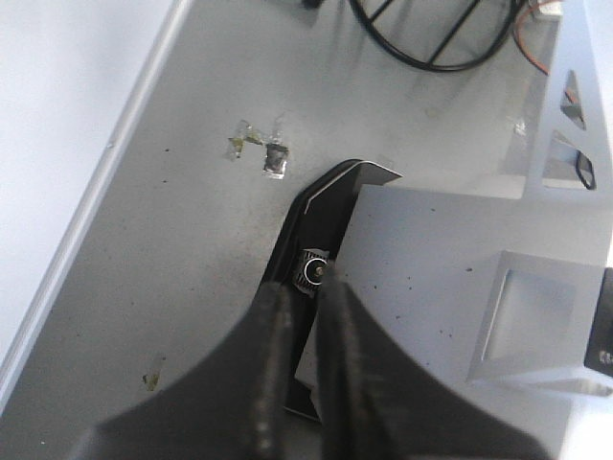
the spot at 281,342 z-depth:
4 in
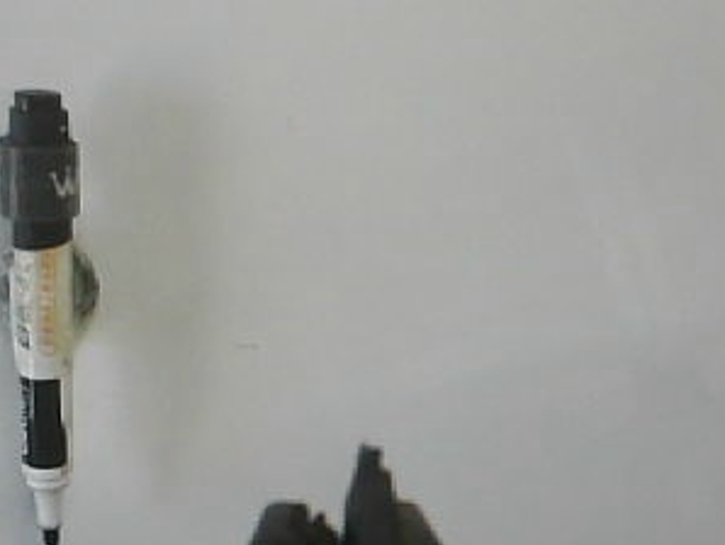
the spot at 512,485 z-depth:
16 in
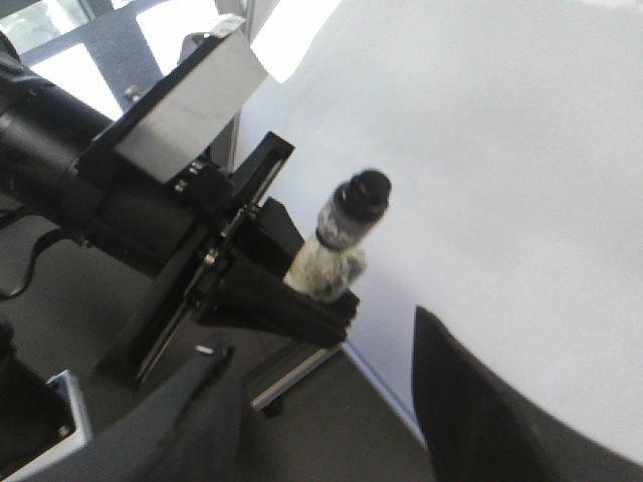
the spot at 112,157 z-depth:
8 in
